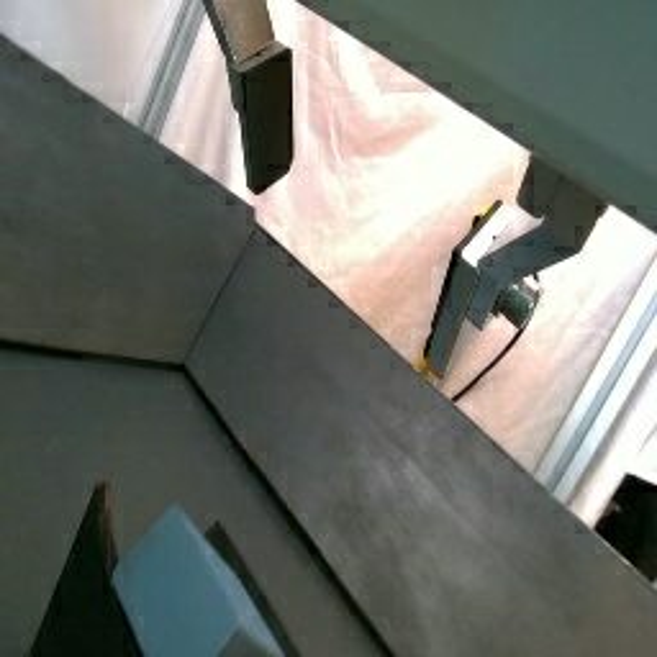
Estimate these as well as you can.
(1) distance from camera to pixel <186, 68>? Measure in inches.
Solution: 35.9in from the camera.
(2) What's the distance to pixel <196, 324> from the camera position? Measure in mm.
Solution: 505mm from the camera.
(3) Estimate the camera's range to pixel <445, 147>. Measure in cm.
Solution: The depth is 61.5cm.
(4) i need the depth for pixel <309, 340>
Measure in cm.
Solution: About 50.3cm from the camera.
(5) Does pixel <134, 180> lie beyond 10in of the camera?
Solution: yes
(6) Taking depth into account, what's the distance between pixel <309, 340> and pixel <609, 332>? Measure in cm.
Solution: Around 35.9cm.
